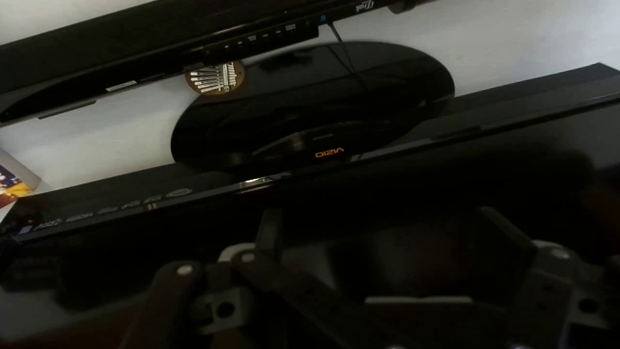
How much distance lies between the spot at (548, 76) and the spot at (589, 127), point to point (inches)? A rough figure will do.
Somewhere around 5in.
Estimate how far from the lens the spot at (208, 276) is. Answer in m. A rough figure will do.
Close to 0.11m.
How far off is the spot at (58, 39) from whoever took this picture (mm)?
358mm or so.
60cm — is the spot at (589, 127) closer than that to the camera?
yes
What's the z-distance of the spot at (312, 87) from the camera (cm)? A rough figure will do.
Roughly 47cm from the viewpoint.
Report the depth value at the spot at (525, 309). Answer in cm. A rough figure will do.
Roughly 8cm.
